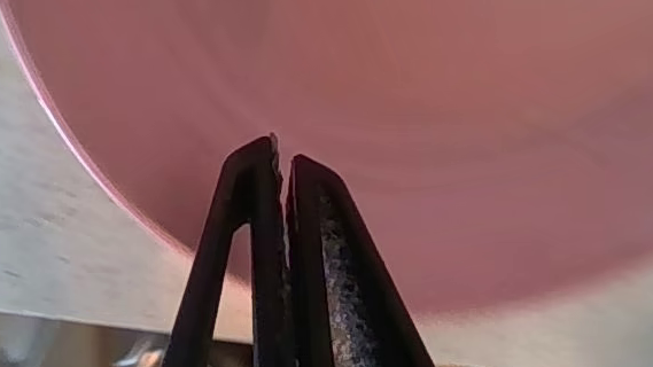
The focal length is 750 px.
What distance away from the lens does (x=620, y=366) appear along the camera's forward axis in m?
0.356

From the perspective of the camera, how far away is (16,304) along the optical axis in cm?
22.0

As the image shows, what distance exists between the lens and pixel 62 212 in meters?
0.199

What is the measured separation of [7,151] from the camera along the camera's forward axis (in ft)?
0.585

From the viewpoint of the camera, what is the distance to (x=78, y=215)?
0.660 feet
